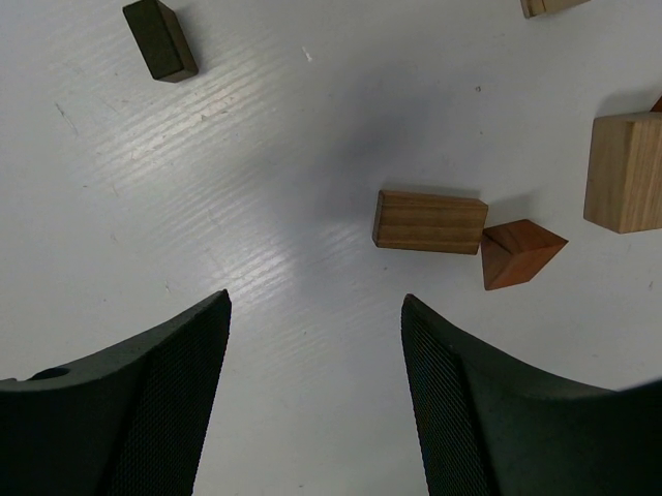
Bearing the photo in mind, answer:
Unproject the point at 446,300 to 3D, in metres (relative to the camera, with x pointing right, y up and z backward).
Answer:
(0.074, -0.031, -0.255)

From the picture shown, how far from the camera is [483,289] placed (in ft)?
0.834

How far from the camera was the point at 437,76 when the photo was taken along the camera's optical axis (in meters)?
0.208

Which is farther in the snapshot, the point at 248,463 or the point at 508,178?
the point at 248,463

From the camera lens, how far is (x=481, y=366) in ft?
0.268

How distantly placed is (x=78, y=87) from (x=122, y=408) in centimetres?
18.4

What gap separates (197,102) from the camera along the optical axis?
0.667ft

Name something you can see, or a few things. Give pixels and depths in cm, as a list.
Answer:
- reddish wedge (520, 251): 20.3 cm
- brown block (429, 221): 22.0 cm

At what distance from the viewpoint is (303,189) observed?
0.732 ft

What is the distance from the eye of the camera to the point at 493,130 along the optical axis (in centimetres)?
22.0

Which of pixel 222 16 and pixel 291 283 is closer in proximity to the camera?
pixel 222 16

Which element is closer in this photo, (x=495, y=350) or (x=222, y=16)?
(x=495, y=350)

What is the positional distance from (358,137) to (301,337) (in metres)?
0.126

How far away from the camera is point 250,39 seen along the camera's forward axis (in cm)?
19.5

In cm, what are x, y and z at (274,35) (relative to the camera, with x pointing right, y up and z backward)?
(-2.7, 10.5, -19.6)

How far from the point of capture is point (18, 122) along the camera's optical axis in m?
0.200

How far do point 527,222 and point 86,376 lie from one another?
0.754 ft

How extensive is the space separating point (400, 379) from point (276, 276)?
112mm
